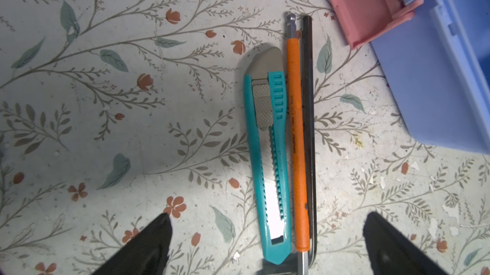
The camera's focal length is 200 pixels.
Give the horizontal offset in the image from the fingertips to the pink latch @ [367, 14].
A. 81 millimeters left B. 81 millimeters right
B. 81 millimeters right
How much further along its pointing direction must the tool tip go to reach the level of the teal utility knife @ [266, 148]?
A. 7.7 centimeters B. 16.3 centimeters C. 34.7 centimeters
A. 7.7 centimeters
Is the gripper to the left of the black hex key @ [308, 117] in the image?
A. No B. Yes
B. Yes
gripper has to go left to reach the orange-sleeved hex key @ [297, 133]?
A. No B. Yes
A. No
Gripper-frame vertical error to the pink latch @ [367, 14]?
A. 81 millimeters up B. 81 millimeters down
A. 81 millimeters up
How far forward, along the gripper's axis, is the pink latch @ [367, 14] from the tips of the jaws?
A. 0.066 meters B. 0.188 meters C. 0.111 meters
C. 0.111 meters
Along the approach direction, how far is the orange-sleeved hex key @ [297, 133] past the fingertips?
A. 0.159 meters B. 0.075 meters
B. 0.075 meters
